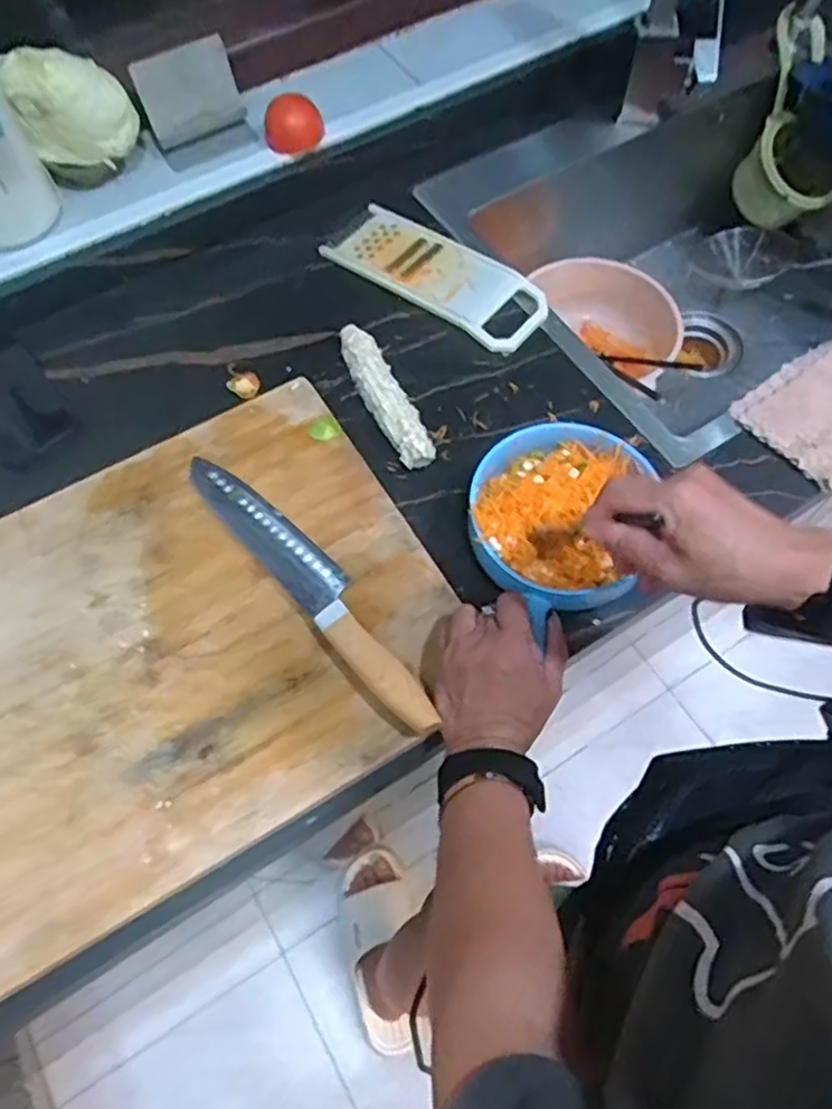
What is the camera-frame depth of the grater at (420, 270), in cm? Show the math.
Edge pixels: (357, 226), (540, 328)
Real size parallel to the image plane ≈ 21.3 cm
Size in the image = sqrt((540 - 357)^2 + (328 - 226)^2) = 210 px
Focal length ≈ 700 px
Distance = focal length * real size / size in the image = 700 * 21.3 / 210 = 71.0 cm
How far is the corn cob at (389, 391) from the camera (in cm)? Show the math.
Edge pixels: (343, 327), (426, 467)
Real size parallel to the image plane ≈ 14.8 cm
Size in the image = sqrt((426 - 343)^2 + (467 - 327)^2) = 163 px
Distance = focal length * real size / size in the image = 700 * 14.8 / 163 = 63.6 cm
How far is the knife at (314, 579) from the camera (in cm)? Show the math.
Edge pixels: (199, 456), (437, 729)
Real size parallel to the image plane ≈ 28.4 cm
Size in the image = sqrt((437 - 199)^2 + (729 - 456)^2) = 362 px
Distance = focal length * real size / size in the image = 700 * 28.4 / 362 = 54.9 cm
